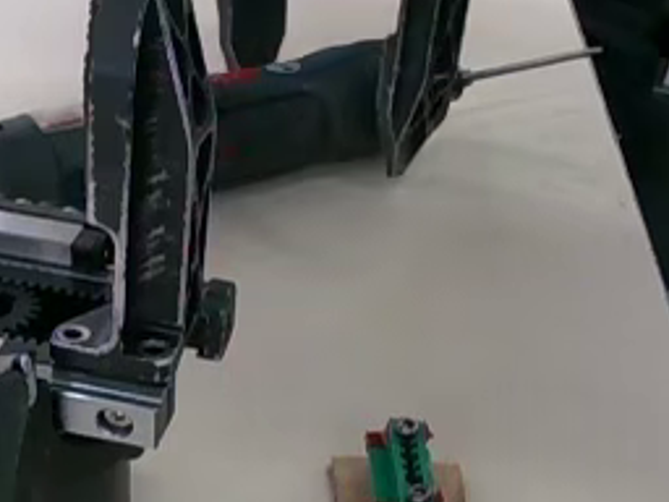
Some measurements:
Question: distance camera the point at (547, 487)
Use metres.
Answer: 0.243 metres

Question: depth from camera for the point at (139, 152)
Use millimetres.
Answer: 150 millimetres

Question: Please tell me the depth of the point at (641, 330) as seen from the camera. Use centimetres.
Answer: 30.4 centimetres

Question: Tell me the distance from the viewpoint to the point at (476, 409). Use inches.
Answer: 10.4 inches

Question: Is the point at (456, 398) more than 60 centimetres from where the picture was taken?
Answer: No

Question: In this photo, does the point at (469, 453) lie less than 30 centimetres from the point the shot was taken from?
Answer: Yes

